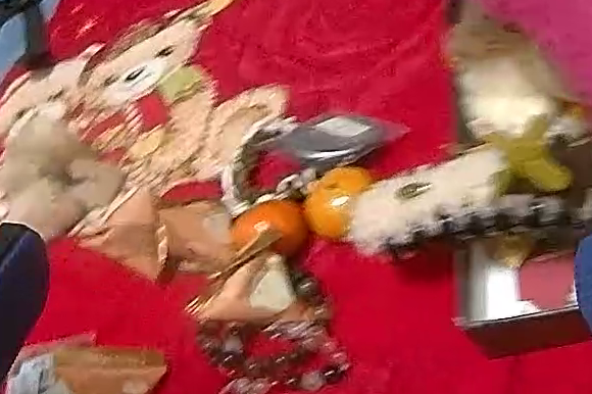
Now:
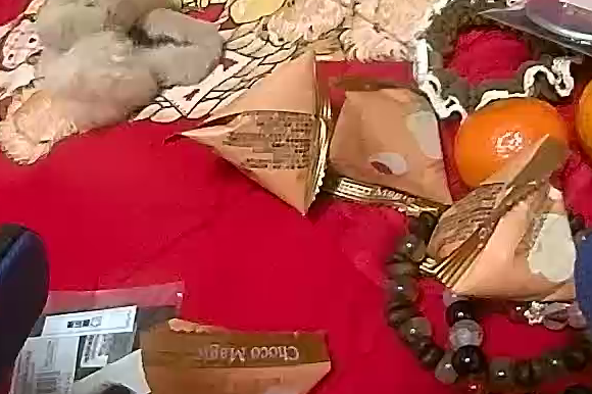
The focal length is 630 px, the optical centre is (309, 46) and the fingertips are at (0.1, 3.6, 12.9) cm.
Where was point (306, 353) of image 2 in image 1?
[149, 361]
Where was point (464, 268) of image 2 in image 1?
[209, 307]
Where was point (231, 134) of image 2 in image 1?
[106, 240]
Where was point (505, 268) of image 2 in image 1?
[233, 305]
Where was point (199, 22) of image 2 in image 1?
[105, 164]
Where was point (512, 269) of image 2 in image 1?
[237, 305]
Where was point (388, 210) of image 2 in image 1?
[205, 276]
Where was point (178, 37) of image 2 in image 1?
[91, 176]
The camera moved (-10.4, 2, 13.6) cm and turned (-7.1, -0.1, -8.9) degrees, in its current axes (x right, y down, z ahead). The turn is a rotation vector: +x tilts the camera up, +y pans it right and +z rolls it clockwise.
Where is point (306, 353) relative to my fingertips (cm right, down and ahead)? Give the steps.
Match in image 1: (149, 361)
Lens distortion: too large to triangulate
Depth by eye: about 17.6 cm
Right of the camera: about -0.1 cm
Down from the camera: about 9.4 cm
From the fingertips = (right, down, depth) - fingertips = (-0.1, 9.4, 17.6) - (0.1, 3.6, 12.9) = (-0.2, 5.8, 4.7) cm
Would closing now pinch that exact spot? no
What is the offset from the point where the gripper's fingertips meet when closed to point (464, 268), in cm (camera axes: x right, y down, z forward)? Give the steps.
Match in image 1: (209, 307)
Lens distortion: too large to triangulate
Depth by eye: about 15.4 cm
Right of the camera: about 4.1 cm
Down from the camera: about 5.8 cm
From the fingertips = (right, down, depth) - fingertips = (4.1, 5.8, 15.4) - (0.1, 3.6, 12.9) = (4.0, 2.2, 2.5) cm
Would closing now pinch that exact spot? no
